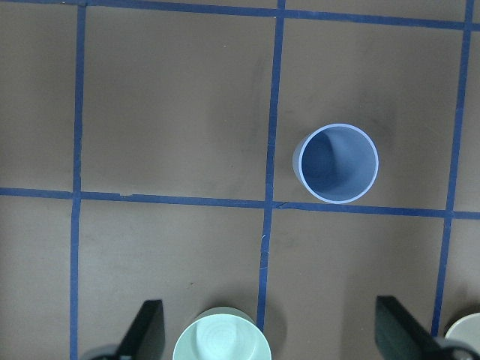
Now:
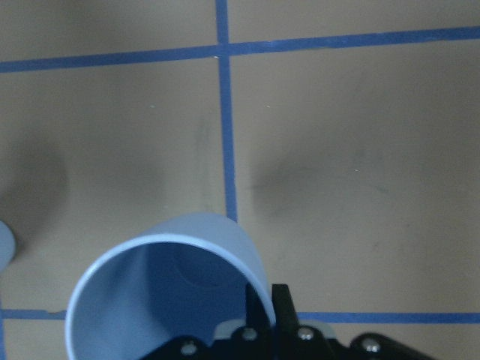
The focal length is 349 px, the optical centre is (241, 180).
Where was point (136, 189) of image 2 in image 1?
[205, 105]
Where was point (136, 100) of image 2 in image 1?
[213, 40]
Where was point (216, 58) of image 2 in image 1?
[275, 18]
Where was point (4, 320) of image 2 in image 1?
[81, 200]
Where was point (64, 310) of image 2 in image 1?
[134, 194]
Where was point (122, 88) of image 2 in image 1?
[204, 29]
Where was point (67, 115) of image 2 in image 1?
[158, 44]
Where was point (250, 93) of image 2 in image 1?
[295, 45]
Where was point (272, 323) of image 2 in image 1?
on the gripper
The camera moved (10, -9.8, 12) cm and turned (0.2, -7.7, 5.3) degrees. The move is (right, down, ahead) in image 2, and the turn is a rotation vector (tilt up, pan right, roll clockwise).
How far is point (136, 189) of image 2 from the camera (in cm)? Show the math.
Same point in image 1: (205, 105)
Lens distortion: small
Corrected for the turn = (205, 105) rotated by (-0.2, 7.7, -5.3) degrees = (245, 108)
Parallax in x = 245 - 136 = 109 px
Pixels from centre = 245 - 241 = 4 px
Depth = (focal length · move right - pixels from centre · move ahead) / parallax = (349 · 10 - 4 · 12) / 109 = (3490 - 48) / 109 = 3442 / 109 = 31.6 cm
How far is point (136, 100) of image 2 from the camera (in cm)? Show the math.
Same point in image 1: (213, 40)
Lens distortion: small
Corrected for the turn = (213, 40) rotated by (-0.2, 7.7, -5.3) degrees = (247, 43)
Parallax in x = 247 - 136 = 111 px
Pixels from centre = 247 - 241 = 6 px
Depth = (focal length · move right - pixels from centre · move ahead) / parallax = (349 · 10 - 6 · 12) / 111 = (3490 - 72) / 111 = 3418 / 111 = 30.8 cm
